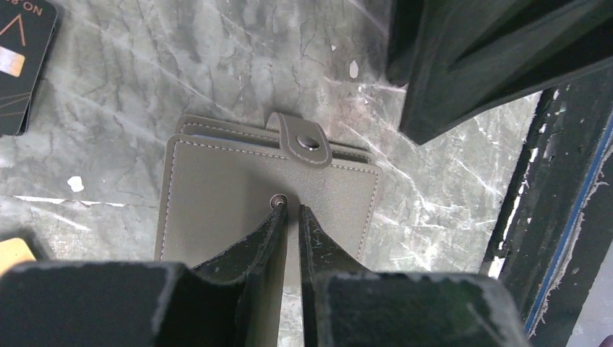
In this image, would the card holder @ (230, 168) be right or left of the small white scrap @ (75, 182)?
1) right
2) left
1
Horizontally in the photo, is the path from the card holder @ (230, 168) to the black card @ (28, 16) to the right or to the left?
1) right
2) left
2
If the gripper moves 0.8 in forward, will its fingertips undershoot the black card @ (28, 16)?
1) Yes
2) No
1
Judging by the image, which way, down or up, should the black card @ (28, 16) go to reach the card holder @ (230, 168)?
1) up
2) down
2
